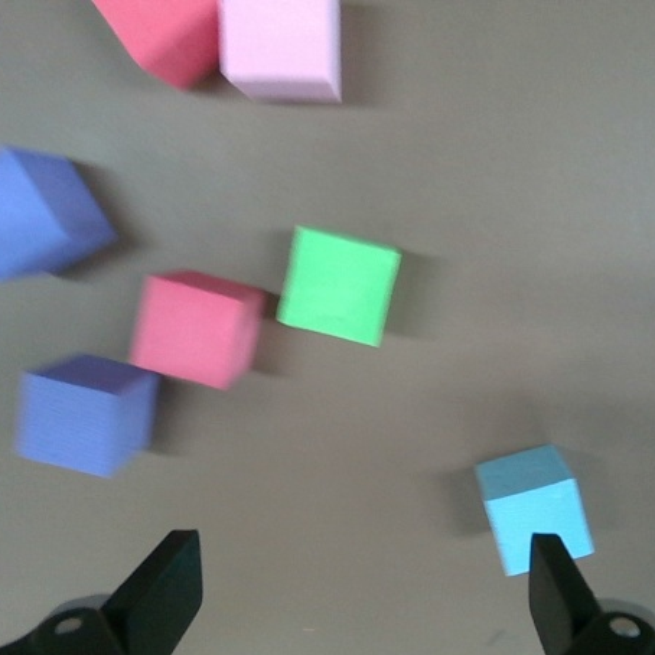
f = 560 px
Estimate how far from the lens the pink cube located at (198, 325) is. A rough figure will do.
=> 35cm
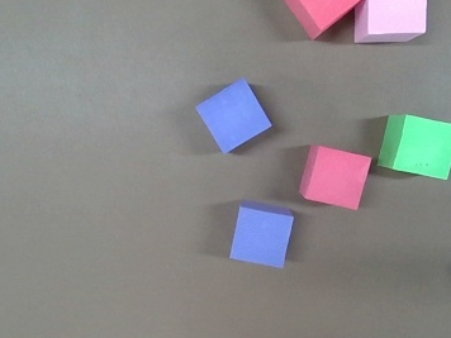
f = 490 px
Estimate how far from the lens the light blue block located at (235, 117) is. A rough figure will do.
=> 53cm
